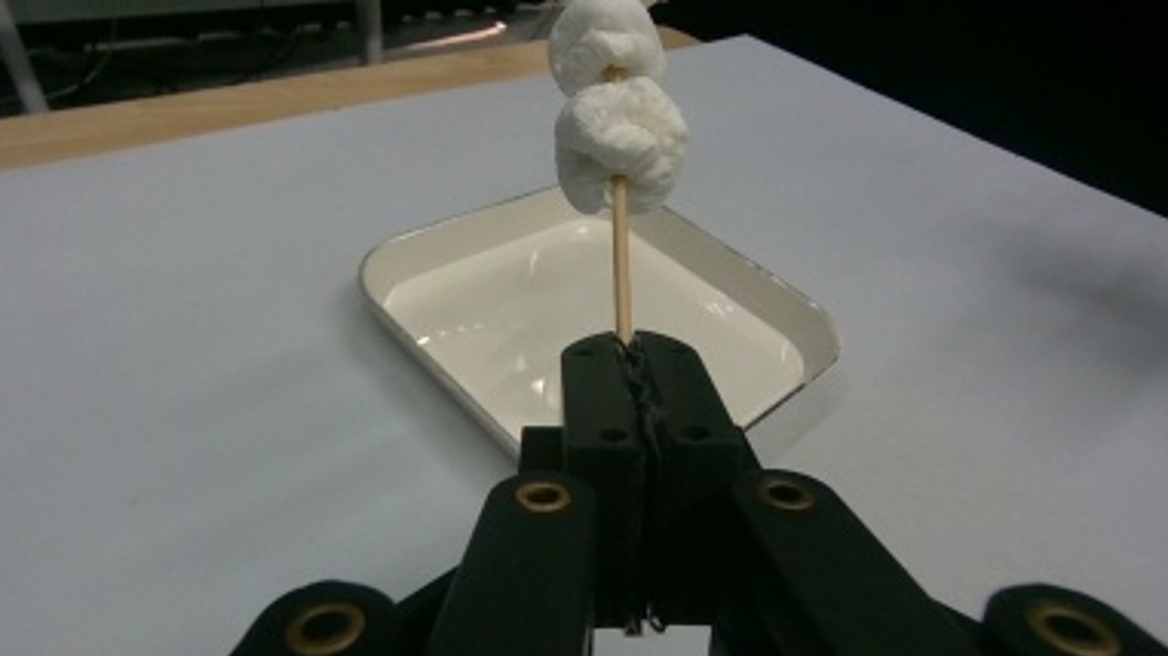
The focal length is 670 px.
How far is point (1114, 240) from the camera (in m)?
0.406
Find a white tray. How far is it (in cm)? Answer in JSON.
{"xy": [485, 286], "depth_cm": 28.3}
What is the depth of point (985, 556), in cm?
21.9
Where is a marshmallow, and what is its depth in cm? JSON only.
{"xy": [602, 38], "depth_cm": 10.1}
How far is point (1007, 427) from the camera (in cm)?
26.7
